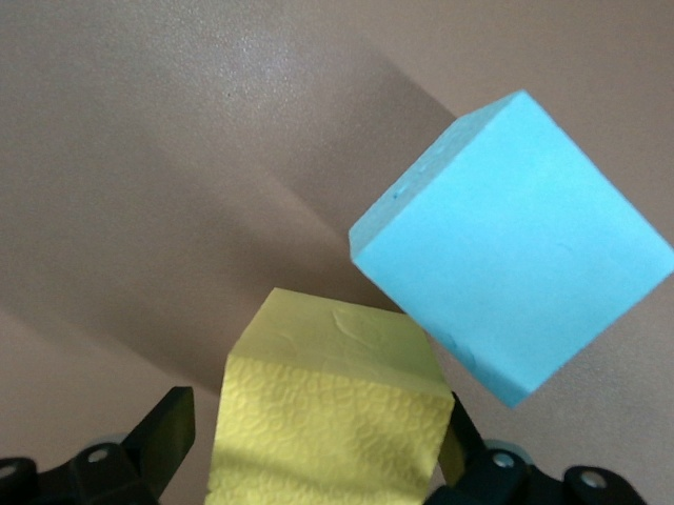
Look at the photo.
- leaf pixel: not visible
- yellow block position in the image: (332, 409)
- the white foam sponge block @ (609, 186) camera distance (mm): can't see any white foam sponge block
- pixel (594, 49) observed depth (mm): 149
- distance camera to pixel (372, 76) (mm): 151
